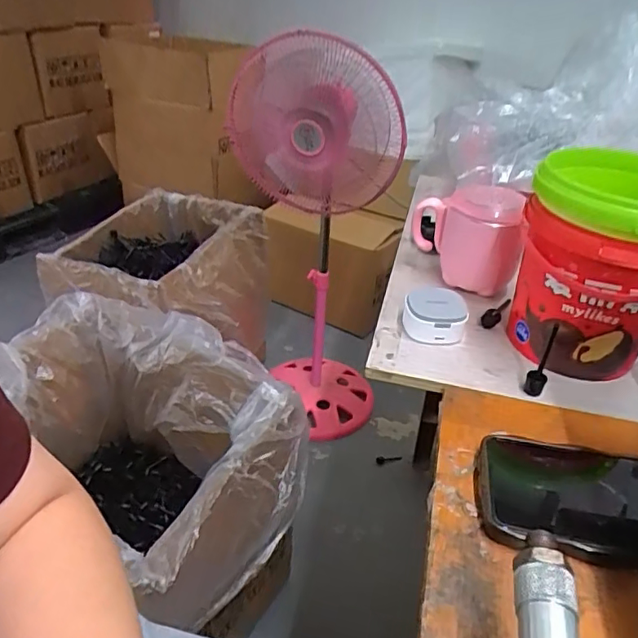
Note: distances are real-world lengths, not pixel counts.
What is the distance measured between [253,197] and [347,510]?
0.909 m

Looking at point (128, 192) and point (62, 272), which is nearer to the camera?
point (62, 272)

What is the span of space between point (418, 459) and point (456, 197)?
0.878 metres

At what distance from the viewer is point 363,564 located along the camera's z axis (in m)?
1.119

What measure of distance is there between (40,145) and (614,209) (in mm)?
2269

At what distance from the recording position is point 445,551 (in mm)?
309

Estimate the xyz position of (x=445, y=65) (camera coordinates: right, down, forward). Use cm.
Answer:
(30.2, -60.8, 131.3)

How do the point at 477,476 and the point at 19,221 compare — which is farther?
the point at 19,221

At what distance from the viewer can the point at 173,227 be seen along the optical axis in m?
1.476

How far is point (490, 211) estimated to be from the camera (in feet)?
1.599

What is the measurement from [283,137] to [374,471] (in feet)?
2.482

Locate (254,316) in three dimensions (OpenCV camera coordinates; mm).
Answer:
(-154, -7, 1319)

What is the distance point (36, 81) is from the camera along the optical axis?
6.783ft

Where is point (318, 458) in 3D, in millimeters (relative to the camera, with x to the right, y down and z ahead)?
(-1, 326, 1283)

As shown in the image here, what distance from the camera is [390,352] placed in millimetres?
465

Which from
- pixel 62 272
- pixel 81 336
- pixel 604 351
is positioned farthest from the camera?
pixel 62 272

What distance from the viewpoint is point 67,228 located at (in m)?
2.210

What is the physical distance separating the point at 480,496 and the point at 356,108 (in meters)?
0.815

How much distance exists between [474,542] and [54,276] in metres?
1.066

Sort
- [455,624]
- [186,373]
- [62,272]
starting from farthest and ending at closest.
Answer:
[62,272], [186,373], [455,624]

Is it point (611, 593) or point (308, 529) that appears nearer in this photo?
point (611, 593)

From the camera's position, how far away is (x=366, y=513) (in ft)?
3.867

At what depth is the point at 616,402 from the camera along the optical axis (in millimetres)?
427
